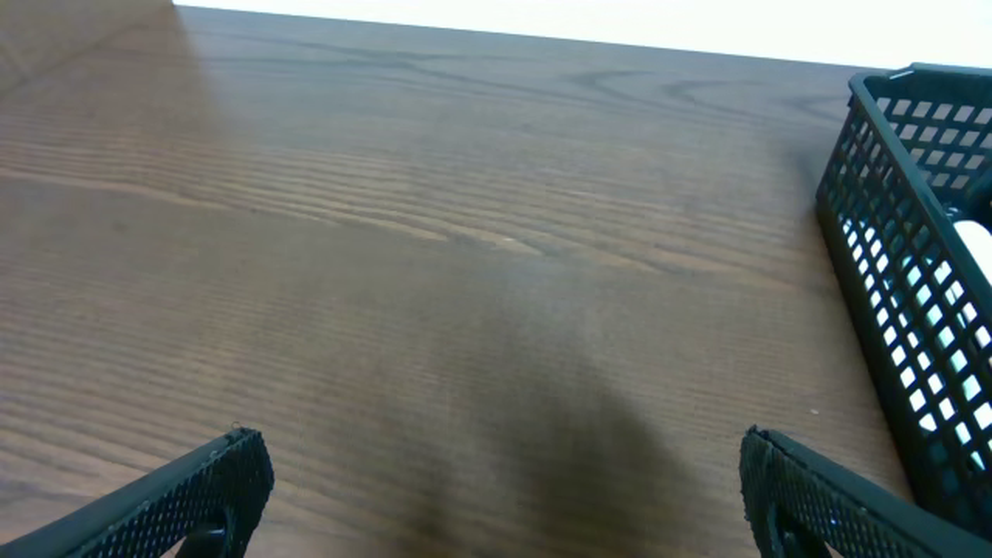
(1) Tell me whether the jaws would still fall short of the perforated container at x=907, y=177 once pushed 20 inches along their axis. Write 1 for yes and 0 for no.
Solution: 0
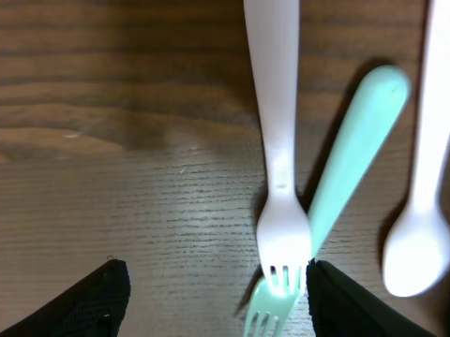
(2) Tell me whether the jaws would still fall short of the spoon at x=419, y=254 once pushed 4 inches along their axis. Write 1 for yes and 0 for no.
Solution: 0
